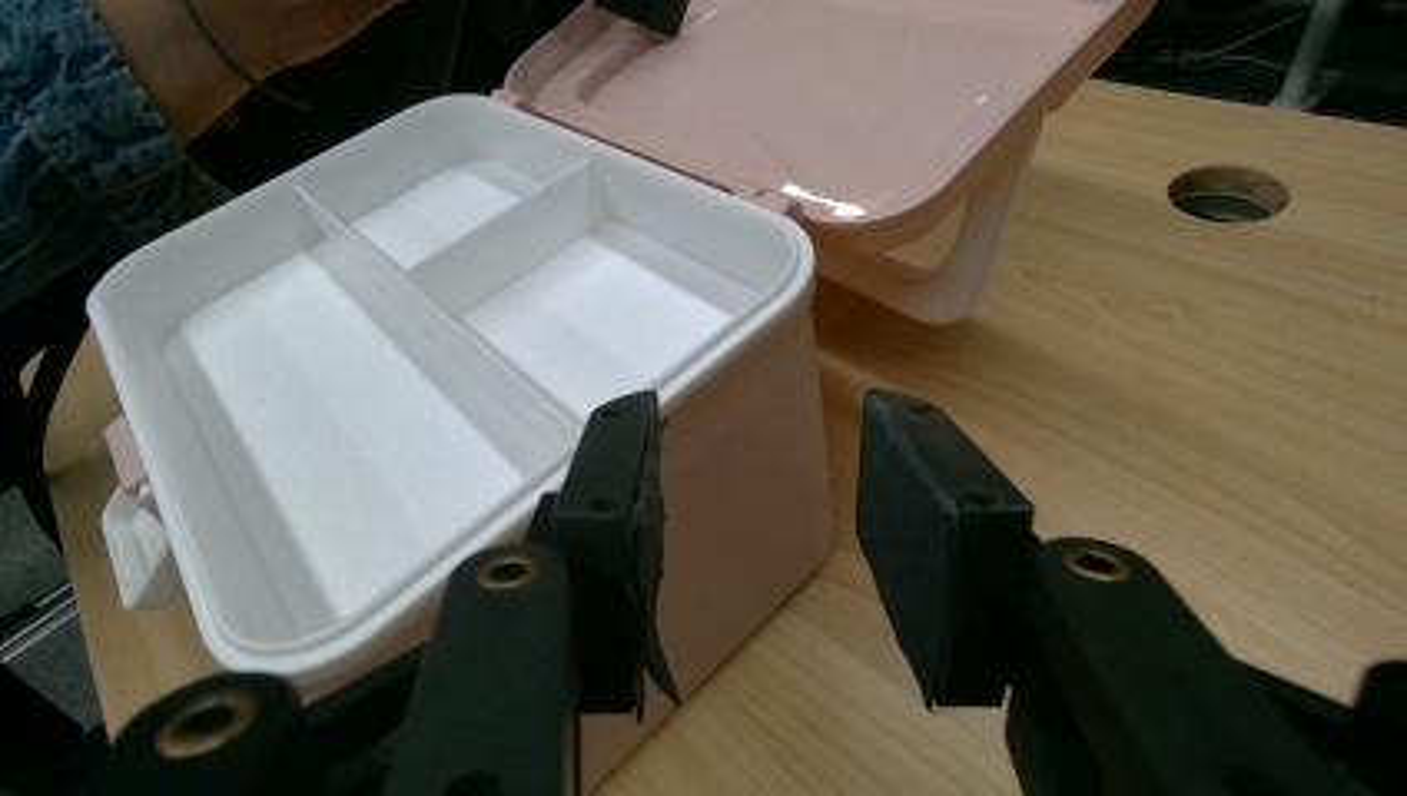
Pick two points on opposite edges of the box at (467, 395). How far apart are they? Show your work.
True span ~ 18.9 cm
Edges: (121, 398), (818, 392)
Apparent span = sqrt((818 - 121)**2 + (398 - 392)**2) = 697 px
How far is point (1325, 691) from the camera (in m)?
0.203
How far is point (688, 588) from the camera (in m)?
0.202
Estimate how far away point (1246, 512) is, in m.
0.241
